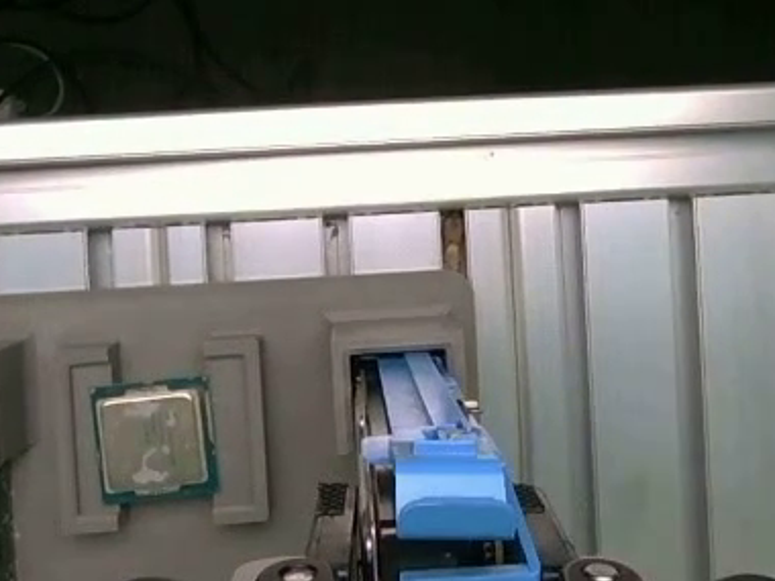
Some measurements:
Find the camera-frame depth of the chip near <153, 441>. Measured from the camera, the chip near <153, 441> is 25.0 cm away.
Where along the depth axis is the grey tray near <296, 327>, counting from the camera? The grey tray near <296, 327> appears at a camera distance of 26.4 cm.
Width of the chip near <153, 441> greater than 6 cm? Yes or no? no
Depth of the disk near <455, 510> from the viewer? The disk near <455, 510> lies at roughly 12.3 cm from the camera.
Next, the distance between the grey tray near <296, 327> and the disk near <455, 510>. As the crow flies, the grey tray near <296, 327> to the disk near <455, 510> is 14.8 cm.
